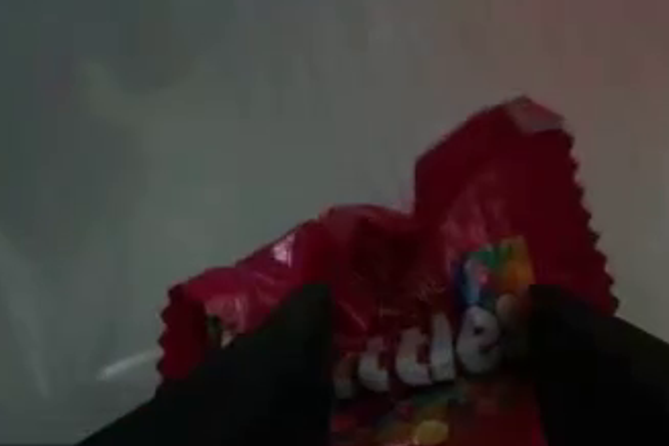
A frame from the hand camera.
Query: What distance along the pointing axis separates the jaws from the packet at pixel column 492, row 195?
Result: 0.5cm
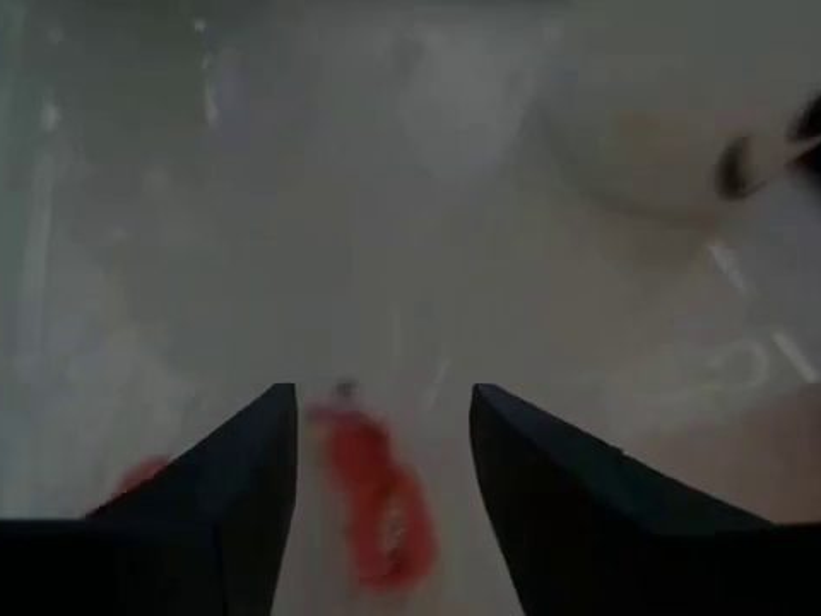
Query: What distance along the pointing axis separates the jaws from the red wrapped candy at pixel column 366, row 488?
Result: 3.2cm
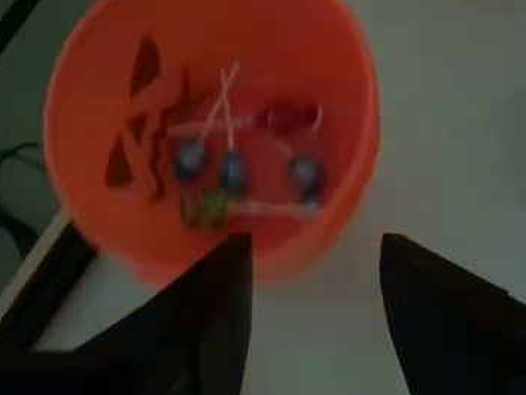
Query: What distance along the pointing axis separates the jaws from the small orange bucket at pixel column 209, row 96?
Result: 20.8cm
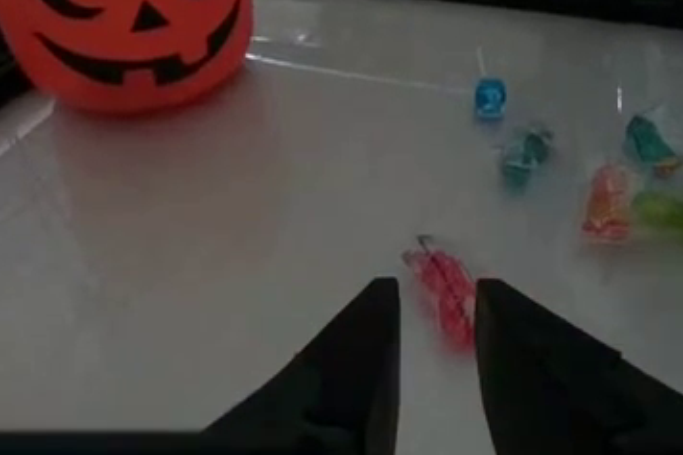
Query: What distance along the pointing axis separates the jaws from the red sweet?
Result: 15.4cm
